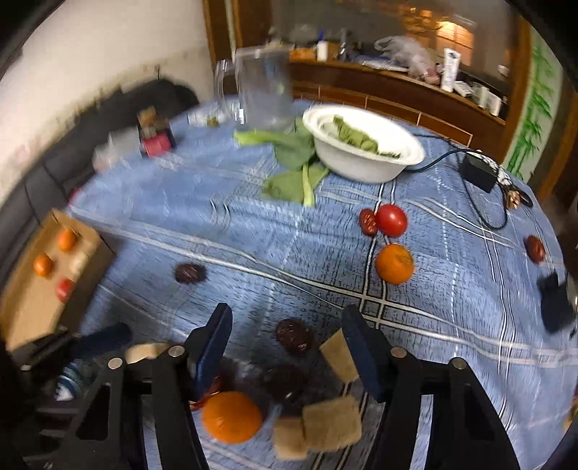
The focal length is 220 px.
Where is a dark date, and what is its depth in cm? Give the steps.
Position in the image: (293, 336)
Edges: (282, 347), (307, 325)
Size in pixels = sqrt((307 - 282)^2 + (347 - 325)^2) = 33 px
Actual size: about 2.2 cm
Distance from the camera = focal length * actual size / size in pixels = 220 * 2.2 / 33 = 14.7 cm
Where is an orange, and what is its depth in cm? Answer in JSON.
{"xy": [231, 416], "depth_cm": 9.4}
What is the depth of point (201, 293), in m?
0.171
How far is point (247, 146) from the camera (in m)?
0.310
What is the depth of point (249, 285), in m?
0.173
